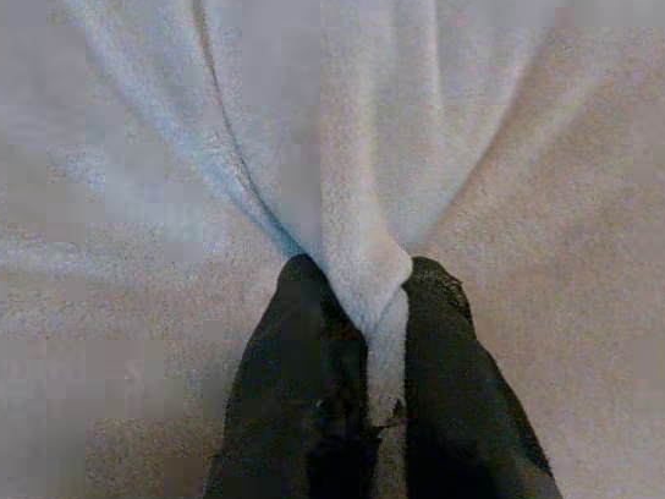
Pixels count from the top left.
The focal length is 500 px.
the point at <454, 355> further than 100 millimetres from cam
no
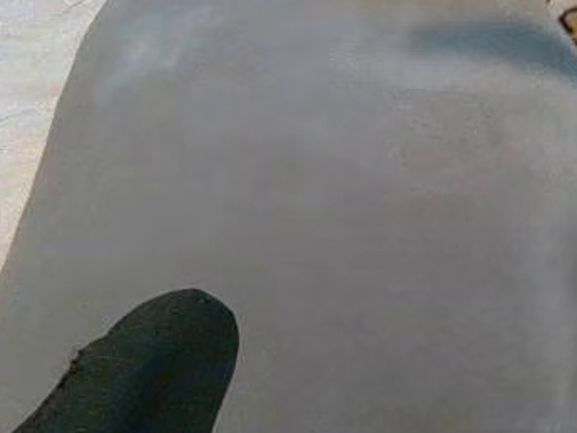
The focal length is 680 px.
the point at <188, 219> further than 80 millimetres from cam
yes
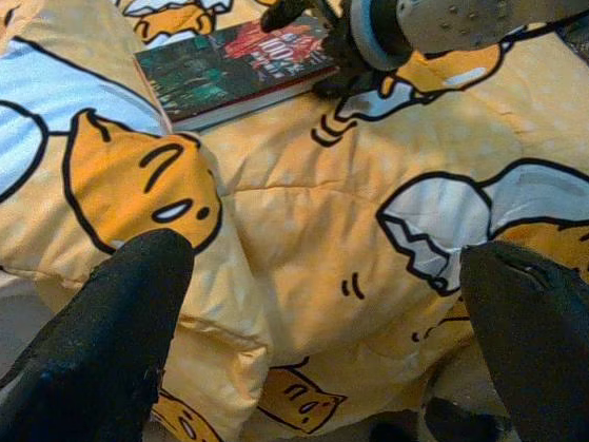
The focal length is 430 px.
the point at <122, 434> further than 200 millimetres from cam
no
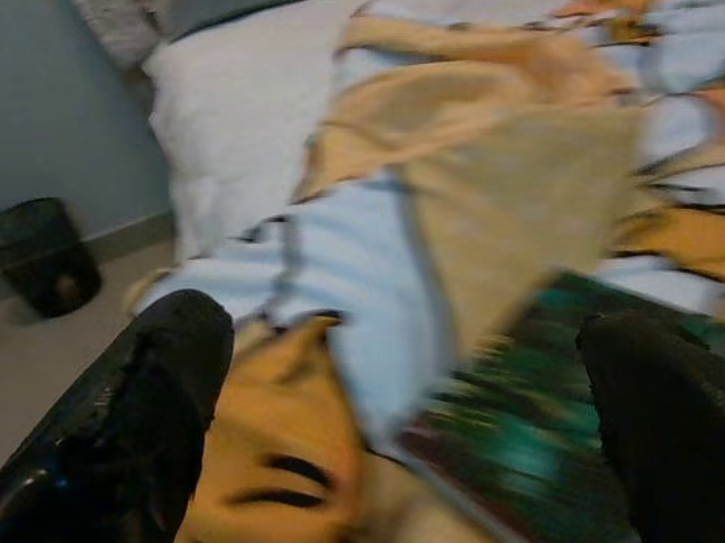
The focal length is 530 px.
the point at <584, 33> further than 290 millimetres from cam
yes
